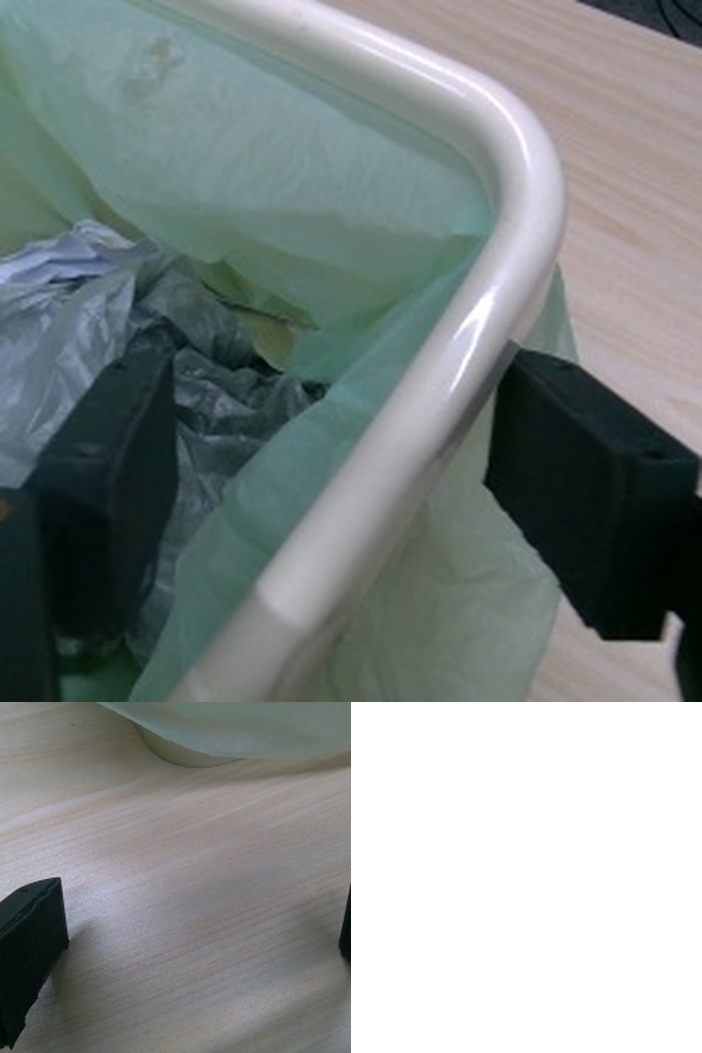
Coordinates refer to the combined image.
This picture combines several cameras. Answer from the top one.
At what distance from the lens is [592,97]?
30.2cm

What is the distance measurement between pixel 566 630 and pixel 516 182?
0.503 ft

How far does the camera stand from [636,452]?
0.243 feet

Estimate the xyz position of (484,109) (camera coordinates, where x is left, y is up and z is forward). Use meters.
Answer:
(-0.024, 0.045, 0.121)

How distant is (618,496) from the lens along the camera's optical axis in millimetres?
73

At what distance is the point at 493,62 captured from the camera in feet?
1.021

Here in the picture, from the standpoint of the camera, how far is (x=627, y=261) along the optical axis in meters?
0.264

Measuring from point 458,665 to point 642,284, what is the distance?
0.520ft

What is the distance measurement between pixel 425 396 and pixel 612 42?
0.969 ft

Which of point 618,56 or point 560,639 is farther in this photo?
point 618,56

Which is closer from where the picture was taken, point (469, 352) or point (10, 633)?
point (10, 633)

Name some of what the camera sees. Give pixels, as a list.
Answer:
- pale green bag [220, 132]

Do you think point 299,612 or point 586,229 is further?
point 586,229

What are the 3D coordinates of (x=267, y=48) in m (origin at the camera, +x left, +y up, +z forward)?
(0.019, 0.068, 0.142)

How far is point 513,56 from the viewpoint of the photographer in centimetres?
31.3

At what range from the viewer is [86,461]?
0.222ft

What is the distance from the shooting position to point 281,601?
0.079 meters

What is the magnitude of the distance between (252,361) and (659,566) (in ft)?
0.577
